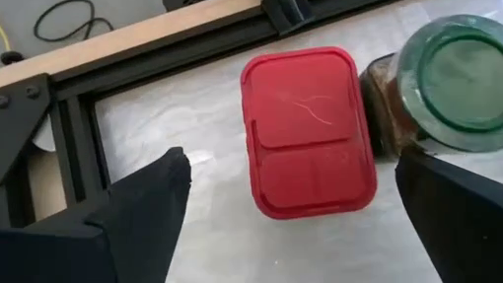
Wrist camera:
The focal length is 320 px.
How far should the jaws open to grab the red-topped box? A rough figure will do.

0.05m.

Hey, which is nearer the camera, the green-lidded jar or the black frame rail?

The green-lidded jar.

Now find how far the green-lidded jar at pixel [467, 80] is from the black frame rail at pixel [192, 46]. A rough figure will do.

0.16m.

